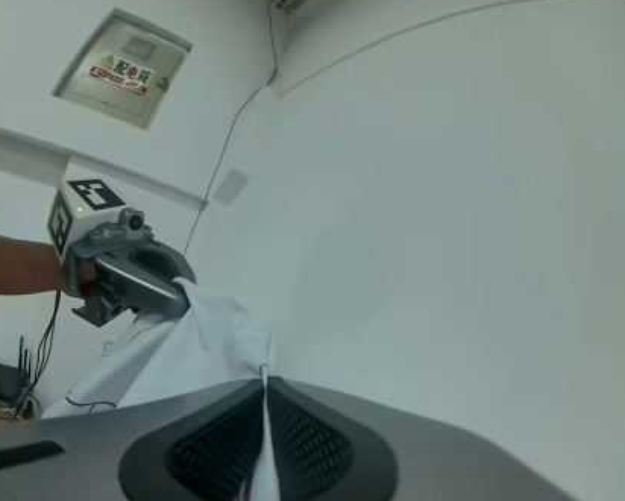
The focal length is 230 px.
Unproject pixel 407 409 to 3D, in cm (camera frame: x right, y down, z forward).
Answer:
(18.7, 28.7, 36.4)

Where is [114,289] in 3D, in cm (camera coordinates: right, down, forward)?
(-18.7, 3.4, 16.7)

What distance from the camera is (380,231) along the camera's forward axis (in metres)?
0.53

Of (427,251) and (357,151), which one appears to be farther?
(357,151)

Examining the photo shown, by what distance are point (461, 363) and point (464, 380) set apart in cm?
2.9

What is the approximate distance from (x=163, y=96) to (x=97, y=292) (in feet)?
3.75

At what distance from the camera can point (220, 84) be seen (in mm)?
1031

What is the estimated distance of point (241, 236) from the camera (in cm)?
88.3

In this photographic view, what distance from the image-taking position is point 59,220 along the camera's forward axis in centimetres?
15.3

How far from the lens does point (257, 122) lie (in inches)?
42.09

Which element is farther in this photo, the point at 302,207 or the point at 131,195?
the point at 131,195

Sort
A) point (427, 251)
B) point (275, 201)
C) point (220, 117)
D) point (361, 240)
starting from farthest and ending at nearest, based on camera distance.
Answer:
point (220, 117) → point (275, 201) → point (361, 240) → point (427, 251)

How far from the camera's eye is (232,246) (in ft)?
2.97

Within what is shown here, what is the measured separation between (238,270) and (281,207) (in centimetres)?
28.5

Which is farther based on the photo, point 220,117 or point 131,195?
point 220,117

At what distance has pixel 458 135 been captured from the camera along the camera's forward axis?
1.491 feet

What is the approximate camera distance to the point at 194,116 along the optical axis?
962 millimetres

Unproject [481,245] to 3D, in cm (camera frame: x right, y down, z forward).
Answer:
(30.5, -1.4, 38.0)

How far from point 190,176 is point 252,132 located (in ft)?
1.23

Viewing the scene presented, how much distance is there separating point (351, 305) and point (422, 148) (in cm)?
40.0

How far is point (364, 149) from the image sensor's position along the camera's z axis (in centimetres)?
61.9

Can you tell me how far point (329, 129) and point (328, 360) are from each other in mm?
697

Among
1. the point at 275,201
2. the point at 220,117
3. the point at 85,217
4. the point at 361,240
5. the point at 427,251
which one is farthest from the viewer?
the point at 220,117
